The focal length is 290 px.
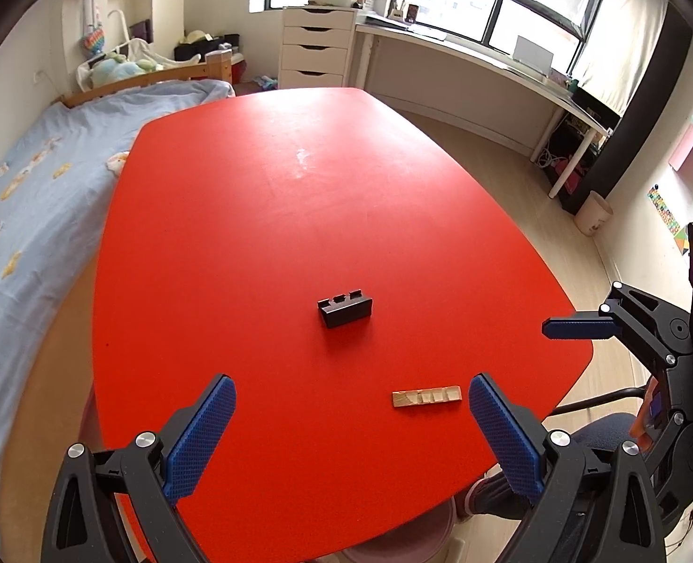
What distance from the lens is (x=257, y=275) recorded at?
25.7 centimetres

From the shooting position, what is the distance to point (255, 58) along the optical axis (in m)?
1.536

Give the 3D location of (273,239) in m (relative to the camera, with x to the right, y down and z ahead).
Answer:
(-0.073, -0.043, 0.285)

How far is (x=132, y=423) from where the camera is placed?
16.2 cm

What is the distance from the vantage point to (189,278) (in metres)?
0.246

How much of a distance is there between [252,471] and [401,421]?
0.384 feet

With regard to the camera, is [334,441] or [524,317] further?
[524,317]

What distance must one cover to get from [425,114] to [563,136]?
3.241 feet

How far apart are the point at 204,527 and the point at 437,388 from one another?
21.2 centimetres

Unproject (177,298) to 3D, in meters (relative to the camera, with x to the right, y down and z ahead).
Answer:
(-0.155, 0.013, 0.232)

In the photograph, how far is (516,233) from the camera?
0.348 m

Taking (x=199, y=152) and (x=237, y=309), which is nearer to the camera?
(x=237, y=309)

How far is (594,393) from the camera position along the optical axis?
2.390 ft

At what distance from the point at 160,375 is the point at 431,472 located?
0.743 ft

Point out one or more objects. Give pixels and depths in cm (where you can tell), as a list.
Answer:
- pale wooden strip [427, 397]: 20.6 cm
- long desk [463, 50]
- blue bed [30, 206]
- red table [265, 206]: 31.1 cm
- small black plastic block [345, 310]: 23.1 cm

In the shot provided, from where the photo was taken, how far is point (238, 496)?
150mm

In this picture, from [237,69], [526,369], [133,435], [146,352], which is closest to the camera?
[133,435]

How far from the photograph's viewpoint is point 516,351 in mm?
244
